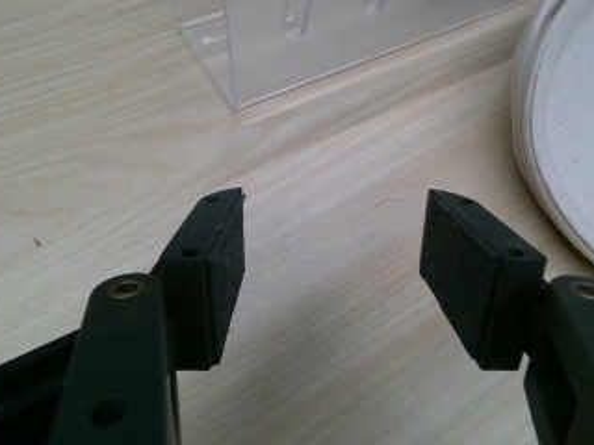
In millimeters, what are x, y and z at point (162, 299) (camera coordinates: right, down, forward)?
(-23, 13, 68)

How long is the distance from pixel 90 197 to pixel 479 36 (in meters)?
0.210

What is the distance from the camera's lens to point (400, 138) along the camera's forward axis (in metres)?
0.178

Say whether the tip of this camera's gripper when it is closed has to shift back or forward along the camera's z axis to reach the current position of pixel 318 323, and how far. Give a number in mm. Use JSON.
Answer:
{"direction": "forward", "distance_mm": 25}

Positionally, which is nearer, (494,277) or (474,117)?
(494,277)

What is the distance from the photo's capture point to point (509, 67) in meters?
0.205

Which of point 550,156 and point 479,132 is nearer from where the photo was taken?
point 550,156

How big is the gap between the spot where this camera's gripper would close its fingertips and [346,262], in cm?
3.9

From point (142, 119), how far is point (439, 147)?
0.130 meters

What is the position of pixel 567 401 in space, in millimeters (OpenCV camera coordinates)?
(40, 26, 58)

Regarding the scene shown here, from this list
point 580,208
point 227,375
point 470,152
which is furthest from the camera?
point 470,152

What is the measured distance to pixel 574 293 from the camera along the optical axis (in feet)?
0.209

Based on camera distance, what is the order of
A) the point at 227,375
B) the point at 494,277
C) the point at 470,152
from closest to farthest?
the point at 494,277 < the point at 227,375 < the point at 470,152

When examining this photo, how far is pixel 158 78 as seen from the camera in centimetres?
18.8

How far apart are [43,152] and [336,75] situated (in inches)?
5.22

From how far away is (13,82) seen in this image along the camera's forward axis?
182 millimetres

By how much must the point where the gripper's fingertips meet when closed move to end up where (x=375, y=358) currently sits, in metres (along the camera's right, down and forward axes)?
(0.013, 0.043, 0.020)

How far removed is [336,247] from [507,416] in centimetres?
7.7

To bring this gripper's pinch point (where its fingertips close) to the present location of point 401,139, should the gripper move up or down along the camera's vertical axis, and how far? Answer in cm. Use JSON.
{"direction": "up", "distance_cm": 3.9}

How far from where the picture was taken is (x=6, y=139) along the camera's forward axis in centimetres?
16.7

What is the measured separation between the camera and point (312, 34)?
0.546 feet

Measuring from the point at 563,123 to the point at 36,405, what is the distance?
18.8cm

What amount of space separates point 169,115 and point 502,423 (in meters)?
0.171

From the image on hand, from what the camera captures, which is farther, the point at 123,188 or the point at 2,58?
the point at 2,58

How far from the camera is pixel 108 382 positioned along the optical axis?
5.1 centimetres

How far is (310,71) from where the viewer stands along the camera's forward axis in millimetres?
185

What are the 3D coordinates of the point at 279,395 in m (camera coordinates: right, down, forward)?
(-0.005, 0.054, 0.125)
